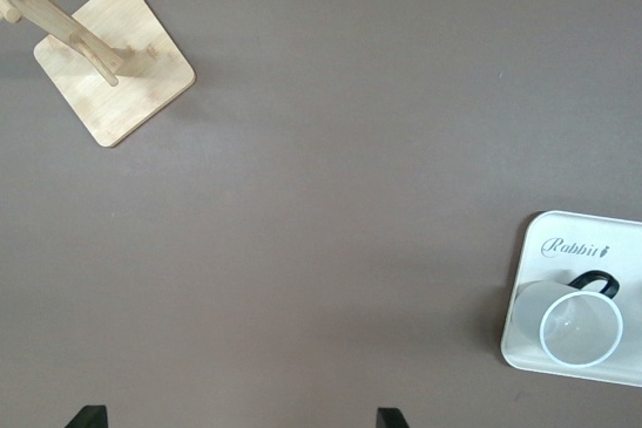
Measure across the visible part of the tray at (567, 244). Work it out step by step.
Real size ≈ 22.3 cm
Opposite edges: (569, 375), (592, 216)
Apparent size = sqrt((592 - 569)^2 + (375 - 216)^2) = 161 px
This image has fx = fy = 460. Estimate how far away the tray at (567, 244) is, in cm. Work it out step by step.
Distance from the camera = focal length * real size / apparent size = 460 * 22.3 / 161 = 63.7 cm
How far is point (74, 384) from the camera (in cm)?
67.8
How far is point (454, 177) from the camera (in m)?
0.607
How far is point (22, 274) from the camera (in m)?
0.657
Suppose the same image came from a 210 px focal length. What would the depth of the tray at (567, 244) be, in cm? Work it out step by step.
Distance from the camera = focal length * real size / apparent size = 210 * 22.3 / 161 = 29.1 cm
